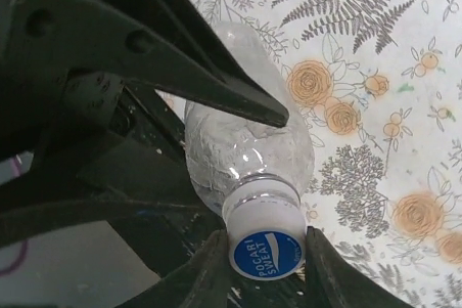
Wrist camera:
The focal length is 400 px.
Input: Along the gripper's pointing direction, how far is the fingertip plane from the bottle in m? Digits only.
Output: 0.031
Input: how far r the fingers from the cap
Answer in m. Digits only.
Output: 0.011
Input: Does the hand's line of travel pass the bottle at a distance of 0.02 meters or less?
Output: yes
